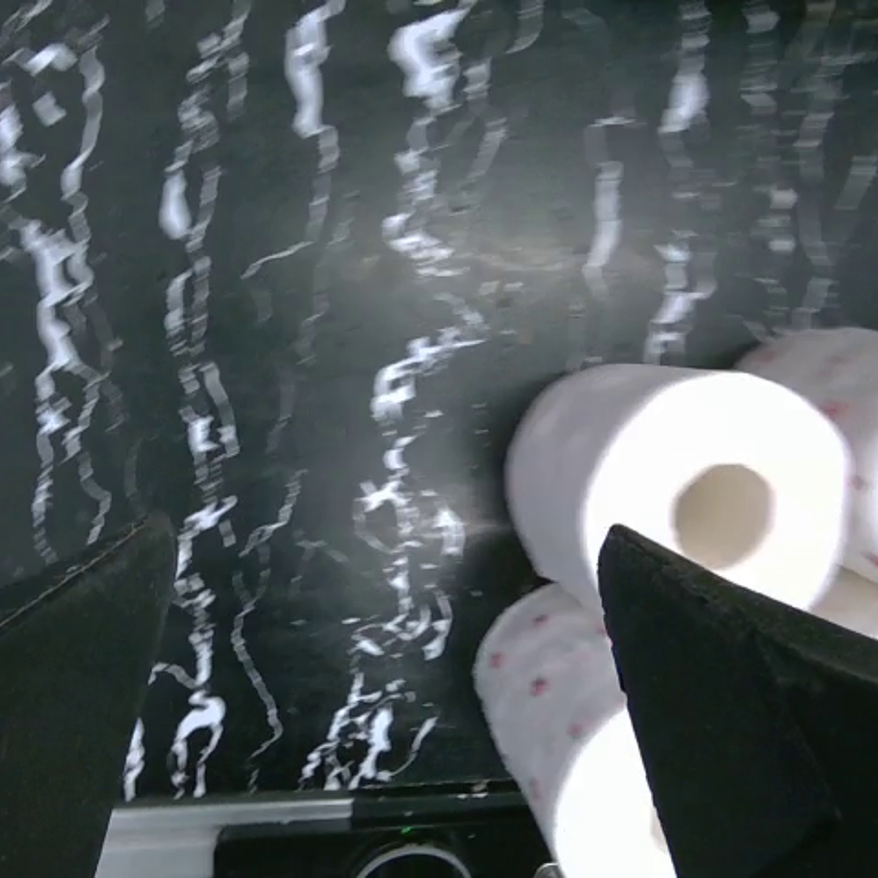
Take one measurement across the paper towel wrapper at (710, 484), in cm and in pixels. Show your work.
True size ~ 13.9 cm
Opposite edges: (505, 479), (845, 488)
Apparent size = sqrt((845 - 505)**2 + (488 - 479)**2) = 340 px
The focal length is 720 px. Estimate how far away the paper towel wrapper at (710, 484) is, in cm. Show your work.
Distance from the camera = focal length * true size / apparent size = 720 * 13.9 / 340 = 29.4 cm
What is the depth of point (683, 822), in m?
0.104
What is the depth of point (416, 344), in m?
0.336
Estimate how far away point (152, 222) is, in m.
0.313
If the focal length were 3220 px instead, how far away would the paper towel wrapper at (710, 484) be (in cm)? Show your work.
Distance from the camera = focal length * true size / apparent size = 3220 * 13.9 / 340 = 131.6 cm
